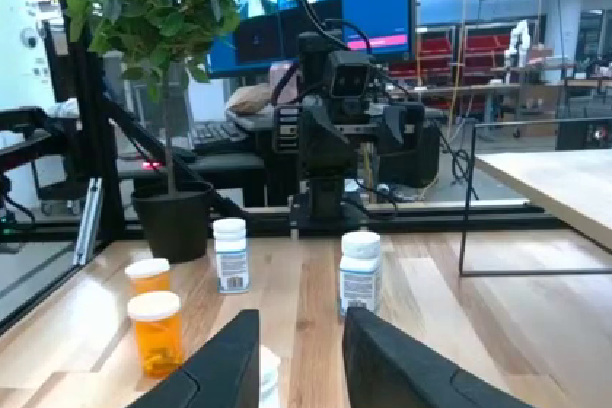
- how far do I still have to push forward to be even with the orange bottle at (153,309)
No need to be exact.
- 27cm
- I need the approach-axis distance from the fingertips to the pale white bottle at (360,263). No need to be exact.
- 35cm
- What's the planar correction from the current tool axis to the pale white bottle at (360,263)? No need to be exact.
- 9cm right and 13cm down
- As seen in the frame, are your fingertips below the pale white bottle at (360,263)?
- Yes
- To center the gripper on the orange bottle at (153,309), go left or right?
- Left
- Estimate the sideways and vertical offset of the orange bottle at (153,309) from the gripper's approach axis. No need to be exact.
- 10cm left and 14cm down
